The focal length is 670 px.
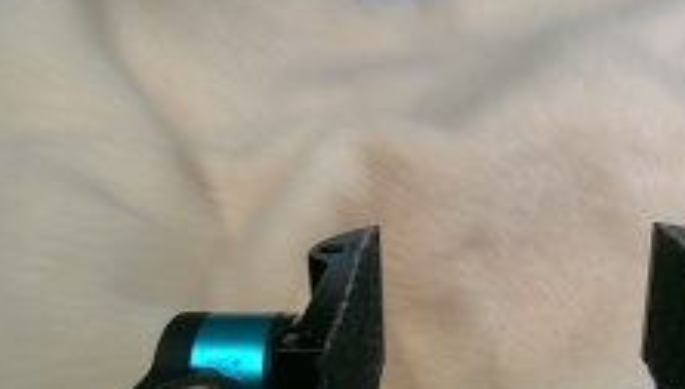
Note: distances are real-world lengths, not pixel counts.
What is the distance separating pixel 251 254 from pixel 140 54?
0.339ft

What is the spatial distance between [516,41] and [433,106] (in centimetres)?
4.7

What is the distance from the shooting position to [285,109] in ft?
0.844

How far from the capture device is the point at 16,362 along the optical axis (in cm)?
20.3

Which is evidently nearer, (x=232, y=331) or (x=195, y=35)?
(x=232, y=331)

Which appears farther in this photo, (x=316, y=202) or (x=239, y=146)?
(x=239, y=146)

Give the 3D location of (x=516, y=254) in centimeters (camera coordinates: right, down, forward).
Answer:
(5.2, 1.8, 19.4)

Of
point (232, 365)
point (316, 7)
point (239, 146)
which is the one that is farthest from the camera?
point (316, 7)

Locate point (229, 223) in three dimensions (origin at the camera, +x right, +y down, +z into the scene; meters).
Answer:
(-0.036, 0.010, 0.232)

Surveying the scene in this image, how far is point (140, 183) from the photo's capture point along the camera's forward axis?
233mm

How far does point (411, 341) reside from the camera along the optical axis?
0.189 meters

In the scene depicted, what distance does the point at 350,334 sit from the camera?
86 mm

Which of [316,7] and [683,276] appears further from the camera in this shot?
[316,7]

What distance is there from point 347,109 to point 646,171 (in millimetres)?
107

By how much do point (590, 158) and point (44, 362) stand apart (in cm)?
17.3

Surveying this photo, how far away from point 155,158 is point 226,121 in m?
0.031

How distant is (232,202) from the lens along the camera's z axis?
0.762 feet

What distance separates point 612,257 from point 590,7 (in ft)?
0.383

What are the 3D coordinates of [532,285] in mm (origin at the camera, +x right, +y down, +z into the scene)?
(56, 27, 189)

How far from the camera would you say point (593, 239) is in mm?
193

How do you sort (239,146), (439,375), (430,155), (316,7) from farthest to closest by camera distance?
(316,7), (239,146), (430,155), (439,375)

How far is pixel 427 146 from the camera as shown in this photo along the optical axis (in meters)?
0.215

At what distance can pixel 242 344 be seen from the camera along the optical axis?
0.080 m
